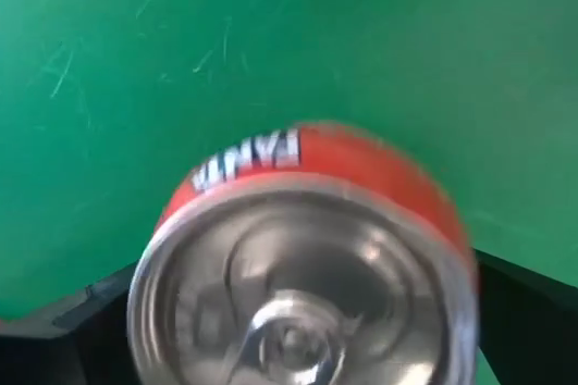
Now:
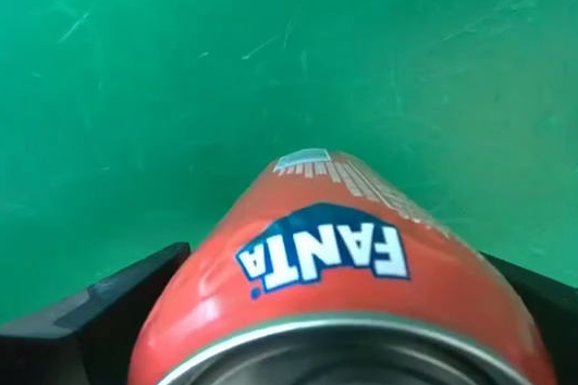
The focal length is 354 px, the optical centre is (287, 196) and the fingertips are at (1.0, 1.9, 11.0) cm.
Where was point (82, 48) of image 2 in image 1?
[69, 98]
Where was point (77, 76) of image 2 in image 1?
[71, 121]
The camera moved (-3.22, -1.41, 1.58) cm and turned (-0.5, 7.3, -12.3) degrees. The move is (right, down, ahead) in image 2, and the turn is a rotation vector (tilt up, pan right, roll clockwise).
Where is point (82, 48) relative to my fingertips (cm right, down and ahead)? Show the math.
Same point in image 1: (69, 98)
Lens distortion: small
With the camera's turn undone = (69, 98) rotated by (0.5, -7.3, 12.3) degrees = (31, 32)
Shift in x = 31 - 82 = -51 px
Pixels from centre = 31 - 287 = -256 px
Depth = (focal length * move right - pixels from centre * move ahead) / shift = (354 * (-3.22) - (-256) * 1.58) / (-51) = (-1139.88 - (-404.48)) / (-51) = -735.4 / (-51) = 14.4 cm
Right of the camera ~ -8.5 cm
Down from the camera ~ -6.1 cm
From the fingertips = (right, down, depth) - fingertips = (-8.5, -6.1, 14.4) - (1.0, 1.9, 11.0) = (-9.5, -8.0, 3.4) cm
If I closed now, would that point be between the fingertips? no
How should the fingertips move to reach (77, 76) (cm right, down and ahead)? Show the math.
Same point in image 1: (71, 121)
Lens distortion: small
With the camera's turn undone = (71, 121) rotated by (0.5, -7.3, 12.3) degrees = (27, 57)
Shift in x = 27 - 77 = -50 px
Pixels from centre = 27 - 287 = -260 px
Depth = (focal length * move right - pixels from centre * move ahead) / shift = (354 * (-3.22) - (-260) * 1.58) / (-50) = (-1139.88 - (-410.8)) / (-50) = -729.08 / (-50) = 14.6 cm
Right of the camera = (x - centre x) * depth / focal length = (77 - 287) * 14.6 / 354 = -8.7 cm
Down from the camera = (y - centre y) * depth / focal length = (76 - 196) * 14.6 / 354 = -4.9 cm
From the fingertips = (right, down, depth) - fingertips = (-8.7, -4.9, 14.6) - (1.0, 1.9, 11.0) = (-9.7, -6.8, 3.6) cm
If I closed now, would that point be between the fingertips? no
